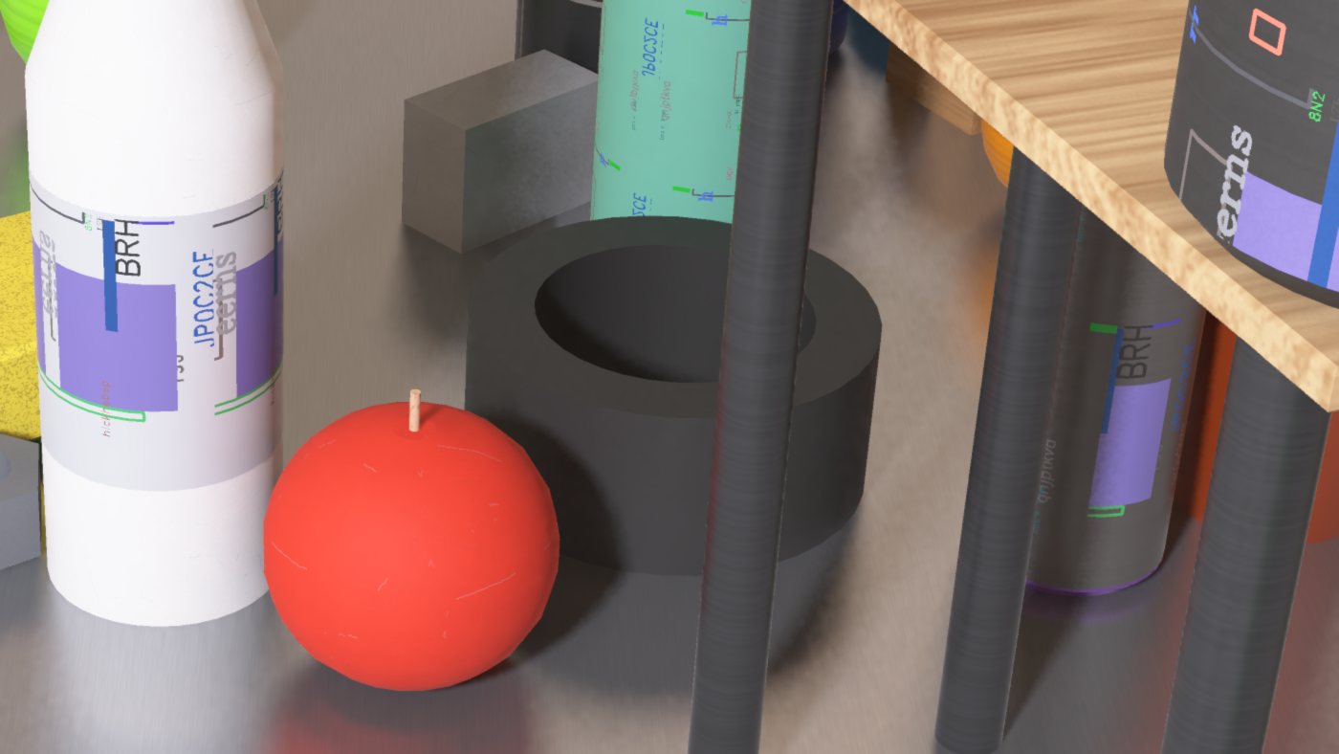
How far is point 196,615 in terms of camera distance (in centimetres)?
75.9

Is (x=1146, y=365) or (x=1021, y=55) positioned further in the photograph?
(x=1146, y=365)

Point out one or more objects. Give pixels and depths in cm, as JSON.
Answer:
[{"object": "block", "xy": [499, 150], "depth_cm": 93.2}]

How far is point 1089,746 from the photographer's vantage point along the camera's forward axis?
74.0cm

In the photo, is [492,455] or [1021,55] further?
[492,455]

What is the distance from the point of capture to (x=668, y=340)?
0.864 m

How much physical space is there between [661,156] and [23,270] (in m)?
0.184

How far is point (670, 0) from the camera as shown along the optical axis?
2.809ft

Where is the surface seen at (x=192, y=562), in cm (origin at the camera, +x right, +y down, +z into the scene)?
(-11.8, 4.6, 75.0)

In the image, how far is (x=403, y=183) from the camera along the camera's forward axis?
0.946 meters

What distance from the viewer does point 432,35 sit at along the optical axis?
1078mm

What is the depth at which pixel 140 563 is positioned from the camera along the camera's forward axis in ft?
2.454

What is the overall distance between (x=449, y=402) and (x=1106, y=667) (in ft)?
0.678

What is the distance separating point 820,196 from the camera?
3.242 ft

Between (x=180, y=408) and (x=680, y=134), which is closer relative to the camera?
(x=180, y=408)

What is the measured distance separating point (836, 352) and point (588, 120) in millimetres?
186

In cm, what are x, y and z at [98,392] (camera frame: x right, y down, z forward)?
(-13.7, 0.4, 72.6)

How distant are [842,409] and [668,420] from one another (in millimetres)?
51
